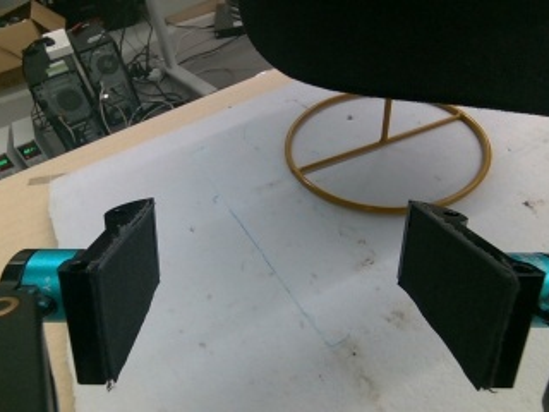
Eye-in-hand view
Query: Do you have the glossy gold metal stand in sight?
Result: yes
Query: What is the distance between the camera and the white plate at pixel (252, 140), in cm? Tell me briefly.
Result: I can't answer that: there isn't a white plate in the photo.
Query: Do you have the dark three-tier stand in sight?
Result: no
